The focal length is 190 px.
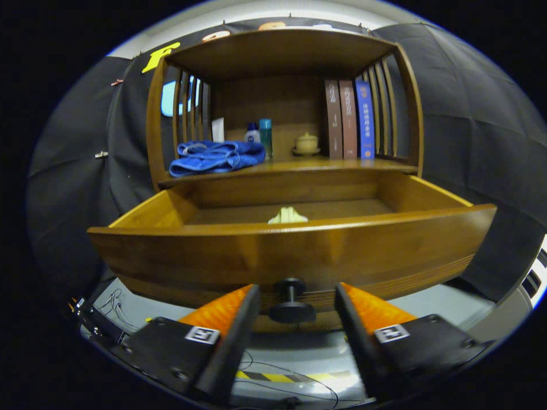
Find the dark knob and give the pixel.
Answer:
(292,299)

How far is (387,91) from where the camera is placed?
12.18 inches

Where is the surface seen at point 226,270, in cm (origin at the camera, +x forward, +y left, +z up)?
(14.4, 4.1, -6.1)

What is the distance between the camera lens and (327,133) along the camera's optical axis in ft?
1.518

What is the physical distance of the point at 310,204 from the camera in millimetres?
425

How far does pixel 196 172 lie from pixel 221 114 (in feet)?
1.262

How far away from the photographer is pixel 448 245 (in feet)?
0.413

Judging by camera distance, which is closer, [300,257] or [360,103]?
[300,257]

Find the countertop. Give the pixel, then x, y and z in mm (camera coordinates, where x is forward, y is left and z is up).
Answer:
[328,165], at (315, -96, 81)

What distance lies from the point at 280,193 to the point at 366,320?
372 millimetres

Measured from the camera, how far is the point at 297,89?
1.747ft

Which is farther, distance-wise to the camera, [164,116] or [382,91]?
[164,116]

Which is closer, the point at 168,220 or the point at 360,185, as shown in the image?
the point at 168,220

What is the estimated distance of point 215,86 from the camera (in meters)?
0.541

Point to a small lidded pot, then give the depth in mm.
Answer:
(306, 143), 518 mm

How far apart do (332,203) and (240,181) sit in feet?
0.722

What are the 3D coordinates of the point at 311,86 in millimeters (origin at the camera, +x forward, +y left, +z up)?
(522, -114, 482)

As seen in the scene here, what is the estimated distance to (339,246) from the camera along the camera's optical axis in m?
0.130

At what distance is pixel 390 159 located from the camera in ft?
1.265

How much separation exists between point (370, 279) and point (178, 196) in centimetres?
38.3
